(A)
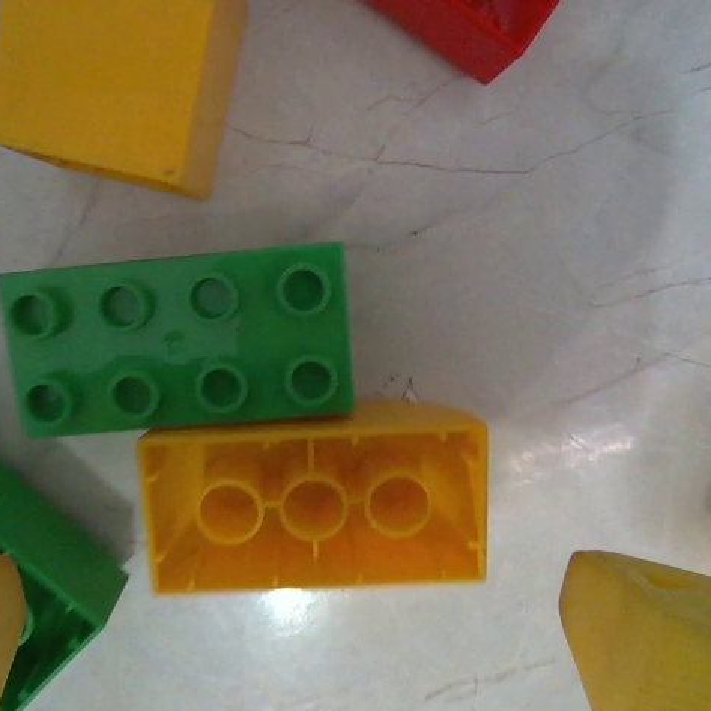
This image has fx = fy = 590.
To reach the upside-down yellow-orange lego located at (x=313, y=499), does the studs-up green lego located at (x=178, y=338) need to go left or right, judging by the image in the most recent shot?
right

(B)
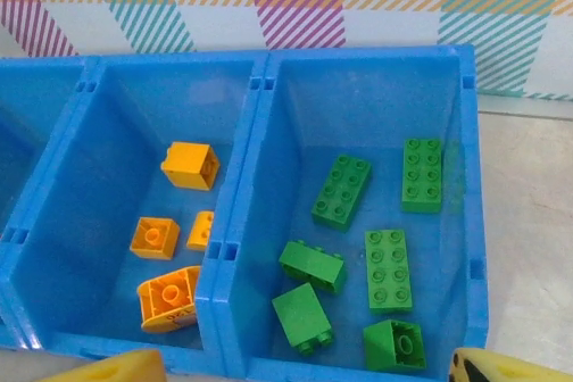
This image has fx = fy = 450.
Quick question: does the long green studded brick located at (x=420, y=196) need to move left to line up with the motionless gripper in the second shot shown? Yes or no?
Yes

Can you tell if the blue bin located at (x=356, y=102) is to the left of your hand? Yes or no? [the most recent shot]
No

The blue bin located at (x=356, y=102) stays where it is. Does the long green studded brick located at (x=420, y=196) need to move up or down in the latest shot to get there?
up

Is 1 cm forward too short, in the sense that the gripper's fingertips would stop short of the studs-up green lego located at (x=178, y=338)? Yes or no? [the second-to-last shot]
Yes

